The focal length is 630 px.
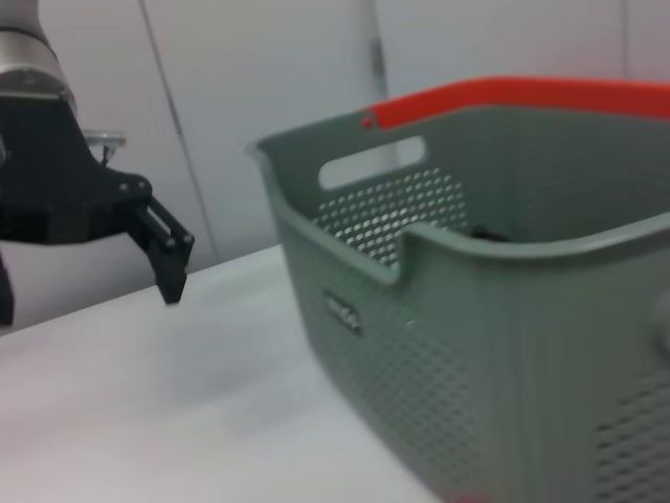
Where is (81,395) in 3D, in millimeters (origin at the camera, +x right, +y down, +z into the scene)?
(-235, 126, 578)

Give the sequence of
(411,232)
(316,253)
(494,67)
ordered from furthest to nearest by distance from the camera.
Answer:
(494,67), (316,253), (411,232)

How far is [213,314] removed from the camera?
2.198ft

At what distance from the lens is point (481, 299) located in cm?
25.8

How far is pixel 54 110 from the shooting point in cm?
36.5

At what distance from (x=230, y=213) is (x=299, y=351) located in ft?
0.95

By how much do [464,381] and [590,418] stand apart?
0.181 ft

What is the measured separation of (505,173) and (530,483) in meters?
0.35

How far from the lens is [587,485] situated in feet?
0.96

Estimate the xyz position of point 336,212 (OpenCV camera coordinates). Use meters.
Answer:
(-0.004, -0.039, 0.565)

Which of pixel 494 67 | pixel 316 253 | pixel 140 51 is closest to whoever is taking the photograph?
pixel 316 253

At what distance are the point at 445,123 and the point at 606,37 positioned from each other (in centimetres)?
14.9

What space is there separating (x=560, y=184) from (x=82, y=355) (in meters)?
0.49

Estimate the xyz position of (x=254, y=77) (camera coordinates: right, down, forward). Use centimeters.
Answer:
(-10.1, -21.0, 74.7)

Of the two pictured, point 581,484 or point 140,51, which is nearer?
point 581,484

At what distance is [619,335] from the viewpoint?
0.26 metres

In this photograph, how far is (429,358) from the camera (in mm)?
316

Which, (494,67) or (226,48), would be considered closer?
(494,67)

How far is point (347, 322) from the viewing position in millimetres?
405

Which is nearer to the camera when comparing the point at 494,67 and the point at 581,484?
the point at 581,484

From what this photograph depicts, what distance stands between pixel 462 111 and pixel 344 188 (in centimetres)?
12.7

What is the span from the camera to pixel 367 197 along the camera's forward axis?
1.881 feet

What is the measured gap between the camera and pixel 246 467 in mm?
445
